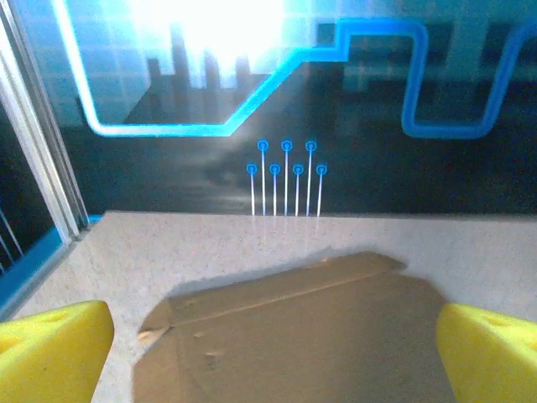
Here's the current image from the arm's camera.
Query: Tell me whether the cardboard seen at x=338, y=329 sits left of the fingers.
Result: no
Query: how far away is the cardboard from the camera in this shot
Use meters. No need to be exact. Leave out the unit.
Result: 0.36
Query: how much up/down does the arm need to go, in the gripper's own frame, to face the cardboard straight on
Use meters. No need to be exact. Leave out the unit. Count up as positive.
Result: -0.21
